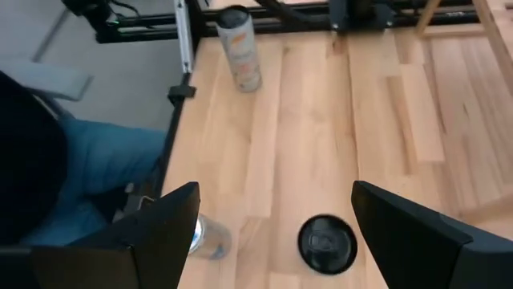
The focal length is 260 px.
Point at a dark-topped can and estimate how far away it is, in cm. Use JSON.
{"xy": [328, 242], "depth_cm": 23.8}
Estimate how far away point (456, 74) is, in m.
0.472
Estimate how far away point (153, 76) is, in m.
1.648
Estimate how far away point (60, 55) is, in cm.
189.9
